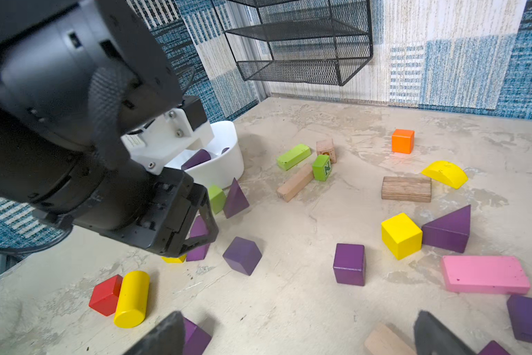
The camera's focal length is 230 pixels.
How deep is the pink bar at [474, 274] relative to the fingertips, in the gripper's pointing direction? [centimeters] Roughly is fine. Reply in plain English.
Roughly 10 cm.
which way to nudge the arm for the yellow wooden cube at [402, 234], left or right
Reply in plain English.
I'd say right.
For alignment with the pink bar at [474, 274], would you move the gripper left or right? Reply in plain English.
Right, as far as I can tell.
the depth at the yellow wooden cube at [402, 234]? [centimeters] Roughly is fine. Reply in plain English.
About 24 cm.
